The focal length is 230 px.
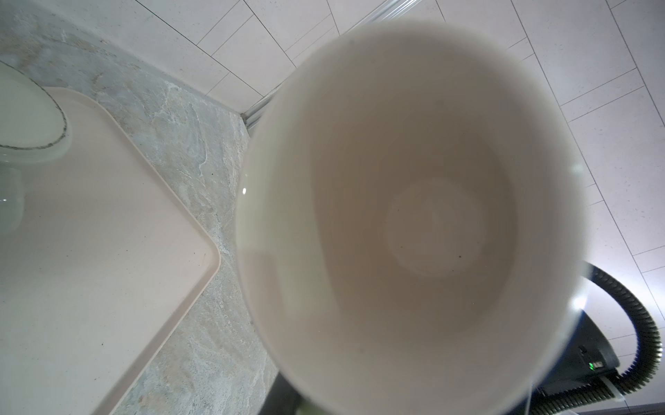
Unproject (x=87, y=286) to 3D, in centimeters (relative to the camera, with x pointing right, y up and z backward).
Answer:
(-22.8, -5.9, -22.6)

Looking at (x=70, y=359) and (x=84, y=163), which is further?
(x=84, y=163)

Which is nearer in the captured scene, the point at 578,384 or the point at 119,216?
the point at 578,384

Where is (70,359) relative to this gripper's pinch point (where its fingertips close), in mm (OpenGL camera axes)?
(-213, -59, -103)

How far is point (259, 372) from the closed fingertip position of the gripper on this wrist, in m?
0.34

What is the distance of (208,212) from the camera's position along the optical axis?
406 mm

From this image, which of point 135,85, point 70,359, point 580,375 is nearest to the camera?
point 580,375

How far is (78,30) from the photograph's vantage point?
33.7cm

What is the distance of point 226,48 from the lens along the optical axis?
1.605 feet

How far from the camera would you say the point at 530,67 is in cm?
52.3

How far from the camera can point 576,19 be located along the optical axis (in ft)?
1.62

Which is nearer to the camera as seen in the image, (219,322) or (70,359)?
(70,359)

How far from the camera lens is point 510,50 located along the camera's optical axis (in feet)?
1.74

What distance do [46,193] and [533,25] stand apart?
87.7cm

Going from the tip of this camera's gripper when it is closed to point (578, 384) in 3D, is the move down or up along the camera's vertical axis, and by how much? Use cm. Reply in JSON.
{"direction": "down", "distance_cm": 5.4}

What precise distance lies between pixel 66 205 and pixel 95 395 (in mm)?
173

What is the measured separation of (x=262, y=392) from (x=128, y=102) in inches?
18.33

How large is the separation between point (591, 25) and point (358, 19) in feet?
1.60

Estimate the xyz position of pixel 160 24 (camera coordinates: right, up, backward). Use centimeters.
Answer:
(-27.2, 31.4, -39.4)

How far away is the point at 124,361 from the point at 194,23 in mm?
503

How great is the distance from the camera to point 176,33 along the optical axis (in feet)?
1.37

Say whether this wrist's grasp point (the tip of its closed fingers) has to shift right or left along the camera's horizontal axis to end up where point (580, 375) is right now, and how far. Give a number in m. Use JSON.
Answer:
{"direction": "right", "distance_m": 0.178}

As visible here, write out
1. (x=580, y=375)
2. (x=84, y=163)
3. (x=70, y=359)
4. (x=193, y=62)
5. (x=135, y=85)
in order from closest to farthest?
(x=580, y=375), (x=70, y=359), (x=84, y=163), (x=135, y=85), (x=193, y=62)

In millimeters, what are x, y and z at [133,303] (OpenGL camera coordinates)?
(-206, -84, -254)

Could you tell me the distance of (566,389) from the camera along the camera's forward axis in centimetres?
16.5

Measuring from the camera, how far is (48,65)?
277mm

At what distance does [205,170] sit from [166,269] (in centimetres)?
20.9
